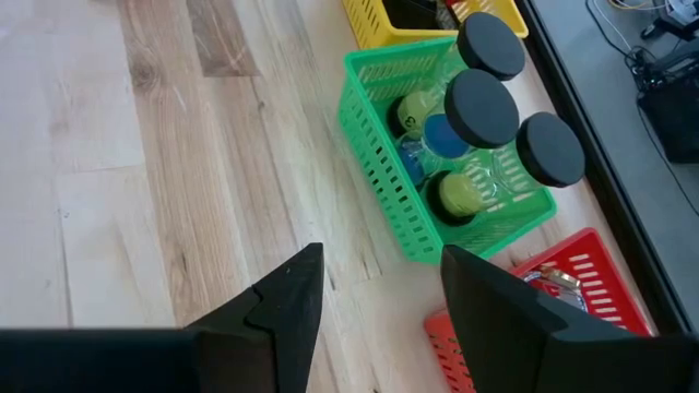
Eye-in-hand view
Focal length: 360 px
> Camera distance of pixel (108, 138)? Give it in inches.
Roughly 8.2 inches
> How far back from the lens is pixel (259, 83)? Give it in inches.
Roughly 10.2 inches
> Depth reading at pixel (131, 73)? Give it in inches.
Roughly 8.9 inches
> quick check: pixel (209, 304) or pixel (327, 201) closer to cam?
Pixel (209, 304)
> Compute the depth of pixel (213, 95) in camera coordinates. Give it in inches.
Roughly 9.5 inches
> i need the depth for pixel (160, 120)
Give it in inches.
Roughly 8.8 inches
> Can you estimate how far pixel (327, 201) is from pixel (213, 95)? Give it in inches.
Roughly 4.2 inches
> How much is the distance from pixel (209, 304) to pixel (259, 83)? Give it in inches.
Roughly 6.1 inches
